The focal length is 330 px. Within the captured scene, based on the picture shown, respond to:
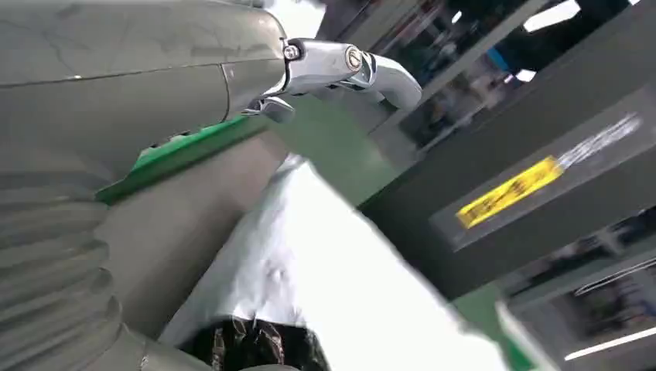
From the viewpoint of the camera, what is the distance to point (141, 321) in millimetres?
172

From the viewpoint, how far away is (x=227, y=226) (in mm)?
262

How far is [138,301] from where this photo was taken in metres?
0.18
